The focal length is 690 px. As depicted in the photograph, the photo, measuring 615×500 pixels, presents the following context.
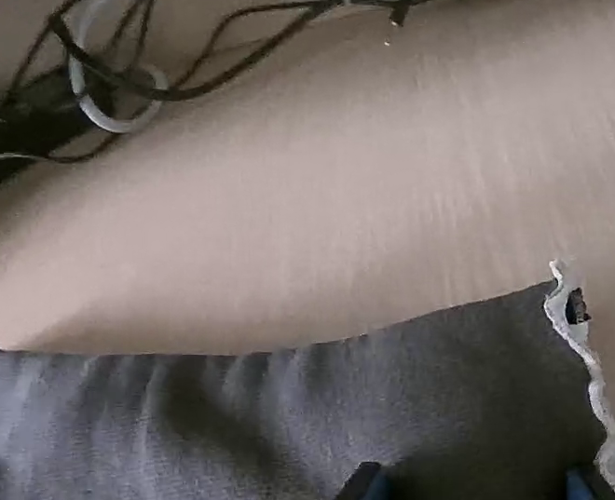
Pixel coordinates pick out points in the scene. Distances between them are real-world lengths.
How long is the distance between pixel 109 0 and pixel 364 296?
0.266m

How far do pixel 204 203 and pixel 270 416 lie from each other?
0.163 metres

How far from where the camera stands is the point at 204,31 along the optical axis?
17.16 inches

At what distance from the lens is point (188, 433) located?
17.8cm

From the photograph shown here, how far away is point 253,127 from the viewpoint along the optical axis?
0.361 meters

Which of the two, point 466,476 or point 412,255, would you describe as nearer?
point 466,476

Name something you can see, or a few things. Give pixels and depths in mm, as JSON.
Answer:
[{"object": "grey knitted garment", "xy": [243, 421], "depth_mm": 177}]

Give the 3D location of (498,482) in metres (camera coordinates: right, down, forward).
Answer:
(0.037, 0.047, 0.130)

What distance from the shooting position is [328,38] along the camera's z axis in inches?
16.22

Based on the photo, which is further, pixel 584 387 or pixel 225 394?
pixel 225 394

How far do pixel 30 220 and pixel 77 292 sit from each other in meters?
0.100

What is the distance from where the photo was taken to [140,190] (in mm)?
355

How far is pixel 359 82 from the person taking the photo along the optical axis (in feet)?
1.181

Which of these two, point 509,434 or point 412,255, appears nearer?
point 509,434

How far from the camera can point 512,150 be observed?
27.4 centimetres

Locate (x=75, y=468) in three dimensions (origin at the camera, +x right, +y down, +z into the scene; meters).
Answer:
(-0.074, 0.064, 0.200)

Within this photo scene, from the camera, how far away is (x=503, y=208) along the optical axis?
0.818ft

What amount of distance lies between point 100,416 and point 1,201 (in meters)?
0.256
